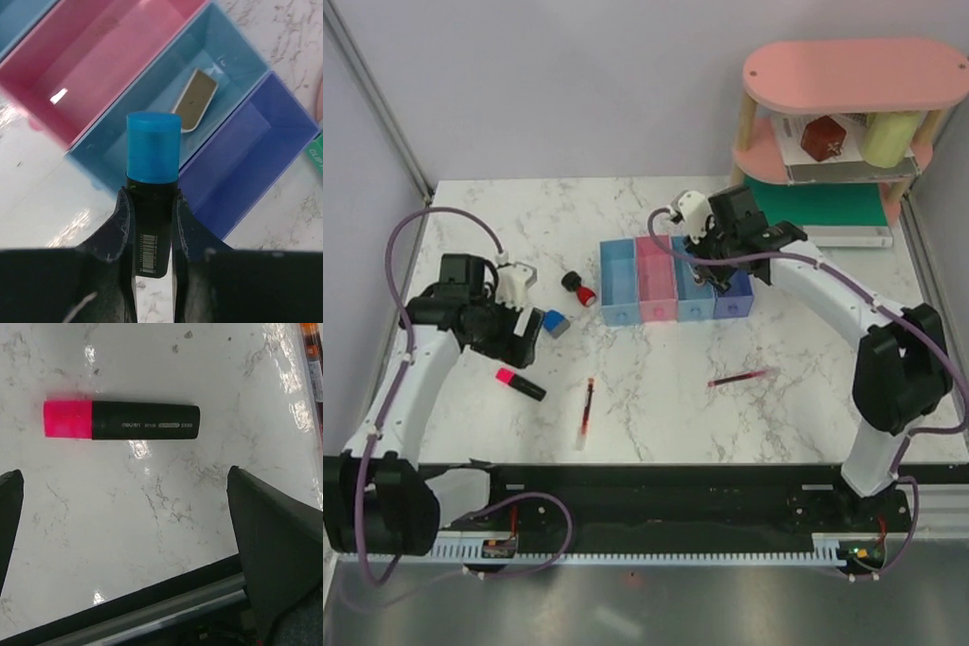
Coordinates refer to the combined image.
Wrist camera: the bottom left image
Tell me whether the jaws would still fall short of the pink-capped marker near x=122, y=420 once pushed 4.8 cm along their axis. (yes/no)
Yes
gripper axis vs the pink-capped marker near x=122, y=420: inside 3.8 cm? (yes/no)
No
